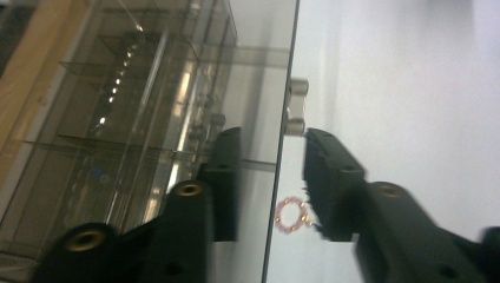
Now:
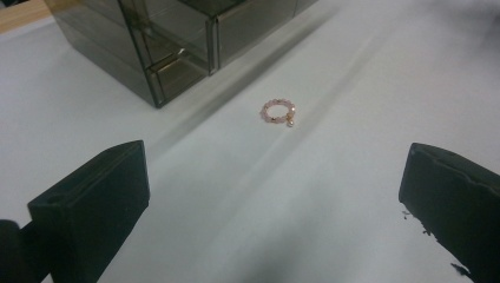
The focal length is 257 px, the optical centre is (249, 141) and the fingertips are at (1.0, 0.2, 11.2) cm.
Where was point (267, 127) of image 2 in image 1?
[291, 238]
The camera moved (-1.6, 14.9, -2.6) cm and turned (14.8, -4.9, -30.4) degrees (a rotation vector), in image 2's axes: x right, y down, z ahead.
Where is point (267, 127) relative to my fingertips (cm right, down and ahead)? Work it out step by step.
Match in image 1: (291, 238)
Lens distortion: small
With the camera's turn undone = (291, 238) rotated by (-14.8, 4.9, 30.4) degrees = (238, 339)
Parallax in y = 339 - 127 = 212 px
Pixels from centre = 339 - 141 = 198 px
Depth = (focal length * move down - pixels from centre * move ahead) / parallax = (257 * 14.9 - 198 * (-2.6)) / 212 = (3829.3 - (-514.8)) / 212 = 4344.1 / 212 = 20.5 cm
Right of the camera = (x - centre x) * depth / focal length = (267 - 249) * 20.5 / 257 = 1.4 cm
Down from the camera = (y - centre y) * depth / focal length = (127 - 141) * 20.5 / 257 = -1.1 cm
From the fingertips = (right, down, depth) - fingertips = (1.4, -1.1, 20.5) - (1.0, 0.2, 11.2) = (0.4, -1.3, 9.3) cm
Would closing now pinch that exact spot? no
